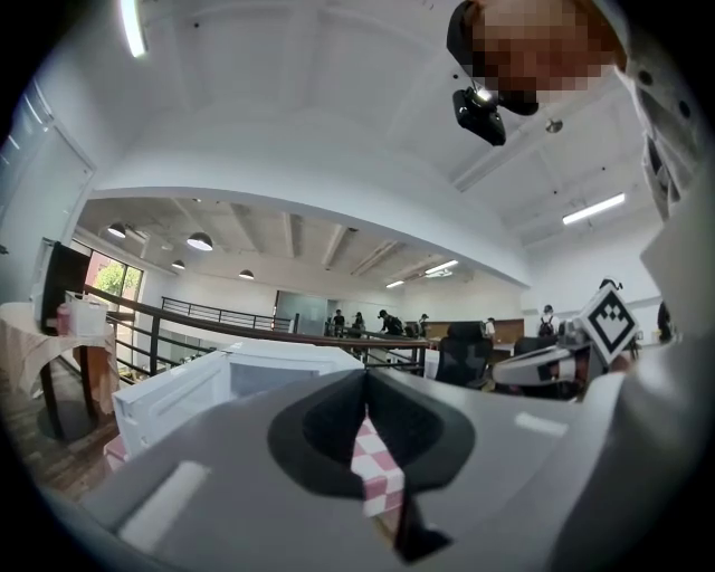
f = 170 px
point [415, 228] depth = 6 feet
distant one of point [259, 216], point [445, 190] = point [259, 216]
point [342, 134] distance from lens = 6 feet
point [458, 234] or point [226, 217] farther away = point [226, 217]
